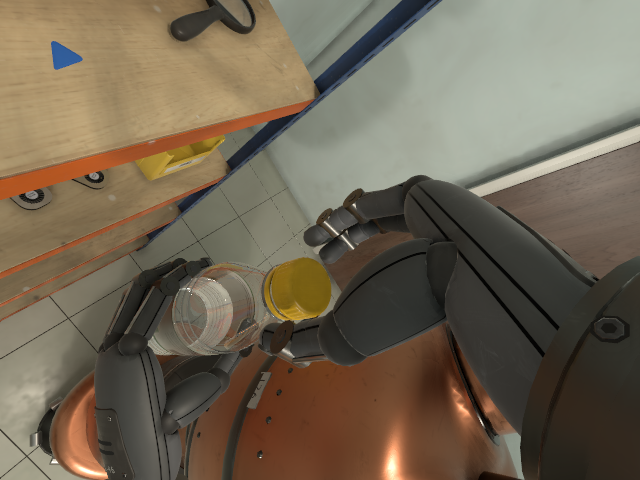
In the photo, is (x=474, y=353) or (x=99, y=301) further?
(x=99, y=301)

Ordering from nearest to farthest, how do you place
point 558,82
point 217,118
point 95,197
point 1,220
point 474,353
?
point 474,353
point 217,118
point 1,220
point 95,197
point 558,82

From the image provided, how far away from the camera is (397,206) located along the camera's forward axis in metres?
0.125

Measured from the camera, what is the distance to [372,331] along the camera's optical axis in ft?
0.275

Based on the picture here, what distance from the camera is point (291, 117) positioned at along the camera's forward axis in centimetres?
64.9

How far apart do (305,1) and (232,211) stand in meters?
1.064

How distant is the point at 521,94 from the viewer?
123.6 cm

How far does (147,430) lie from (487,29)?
1592mm

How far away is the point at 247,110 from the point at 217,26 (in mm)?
133

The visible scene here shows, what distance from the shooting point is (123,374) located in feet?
0.535

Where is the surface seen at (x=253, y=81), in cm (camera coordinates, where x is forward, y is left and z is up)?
(46.1, 10.2, 24.4)

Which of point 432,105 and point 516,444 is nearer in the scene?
point 432,105

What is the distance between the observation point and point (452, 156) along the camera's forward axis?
1480 mm

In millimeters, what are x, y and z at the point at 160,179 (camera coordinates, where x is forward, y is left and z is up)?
(673, 359, 136)

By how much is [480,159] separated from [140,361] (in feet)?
5.222

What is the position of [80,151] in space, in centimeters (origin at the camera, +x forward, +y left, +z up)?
(27.2, 21.8, 8.0)

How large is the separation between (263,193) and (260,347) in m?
1.872

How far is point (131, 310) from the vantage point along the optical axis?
189 millimetres

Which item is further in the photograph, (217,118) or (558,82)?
(558,82)

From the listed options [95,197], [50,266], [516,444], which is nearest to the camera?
[95,197]

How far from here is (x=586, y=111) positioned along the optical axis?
3.812 ft

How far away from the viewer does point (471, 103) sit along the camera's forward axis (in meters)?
1.337

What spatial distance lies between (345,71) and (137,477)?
60.0 centimetres
